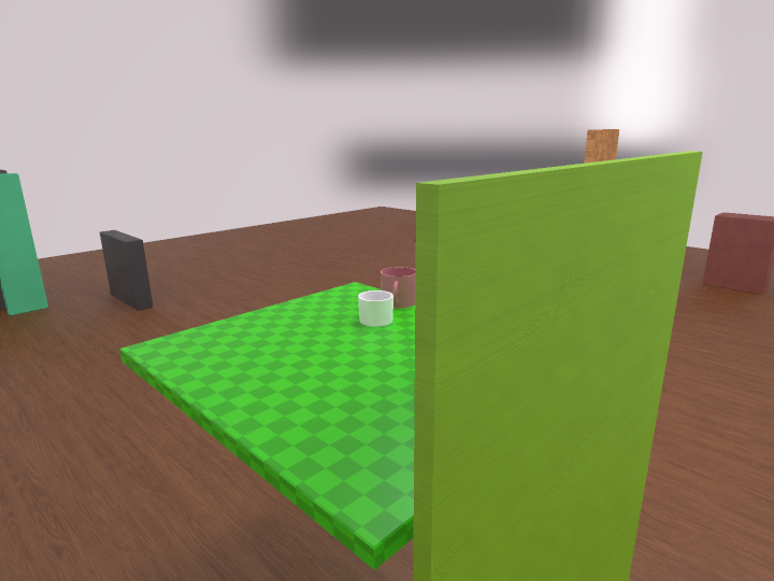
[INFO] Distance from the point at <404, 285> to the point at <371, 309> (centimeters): 13.9cm
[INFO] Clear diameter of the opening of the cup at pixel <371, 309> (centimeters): 6.7cm
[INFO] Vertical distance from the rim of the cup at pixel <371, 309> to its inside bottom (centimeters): 5.0cm
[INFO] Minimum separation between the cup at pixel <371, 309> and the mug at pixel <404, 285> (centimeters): 2.0cm
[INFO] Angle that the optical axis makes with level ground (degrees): 18°
